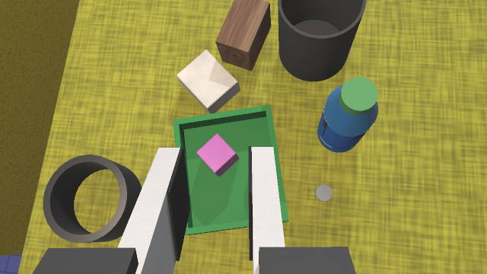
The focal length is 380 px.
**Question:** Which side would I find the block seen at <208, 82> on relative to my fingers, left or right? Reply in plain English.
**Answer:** From the hand's current position, the block seen at <208, 82> is to the left.

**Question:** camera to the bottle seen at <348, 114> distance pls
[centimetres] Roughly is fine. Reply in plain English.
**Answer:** The distance between the lens and the bottle seen at <348, 114> is 33 centimeters.

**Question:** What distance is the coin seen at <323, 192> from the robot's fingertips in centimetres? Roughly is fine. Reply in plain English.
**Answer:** The gap between the jaw tips and the coin seen at <323, 192> is about 32 centimeters.

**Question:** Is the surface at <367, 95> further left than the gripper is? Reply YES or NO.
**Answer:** NO

